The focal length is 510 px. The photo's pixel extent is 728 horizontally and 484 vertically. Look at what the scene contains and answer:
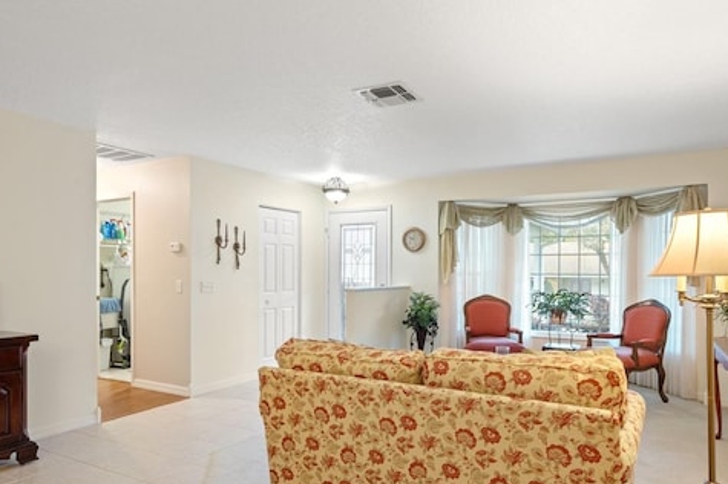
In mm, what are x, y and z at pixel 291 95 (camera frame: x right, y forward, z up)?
(-452, 3390, 933)

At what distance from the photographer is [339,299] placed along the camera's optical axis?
22.7 ft

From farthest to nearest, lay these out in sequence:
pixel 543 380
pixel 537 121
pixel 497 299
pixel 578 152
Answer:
pixel 497 299 → pixel 578 152 → pixel 537 121 → pixel 543 380

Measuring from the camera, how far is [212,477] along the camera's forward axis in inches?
125

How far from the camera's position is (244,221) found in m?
5.82

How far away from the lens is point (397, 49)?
105 inches

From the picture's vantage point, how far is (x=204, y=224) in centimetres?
538

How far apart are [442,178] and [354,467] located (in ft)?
14.2

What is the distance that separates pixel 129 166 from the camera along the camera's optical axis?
225 inches

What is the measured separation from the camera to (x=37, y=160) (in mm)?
4078

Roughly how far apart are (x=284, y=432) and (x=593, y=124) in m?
3.14

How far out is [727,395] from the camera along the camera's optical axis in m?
4.42

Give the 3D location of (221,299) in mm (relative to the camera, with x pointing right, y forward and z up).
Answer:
(-1491, 5550, -615)

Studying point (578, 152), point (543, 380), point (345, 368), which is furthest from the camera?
point (578, 152)

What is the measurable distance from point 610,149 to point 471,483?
368 centimetres

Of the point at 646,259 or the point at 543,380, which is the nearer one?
the point at 543,380

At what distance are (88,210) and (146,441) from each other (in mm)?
1909

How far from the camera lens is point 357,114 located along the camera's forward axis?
148 inches

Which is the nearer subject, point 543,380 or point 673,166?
point 543,380

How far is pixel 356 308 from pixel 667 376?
10.7 feet

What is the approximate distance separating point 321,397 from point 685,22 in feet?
7.89

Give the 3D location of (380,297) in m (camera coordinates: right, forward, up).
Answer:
(0.20, 5.66, -0.62)

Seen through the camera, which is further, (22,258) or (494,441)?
(22,258)
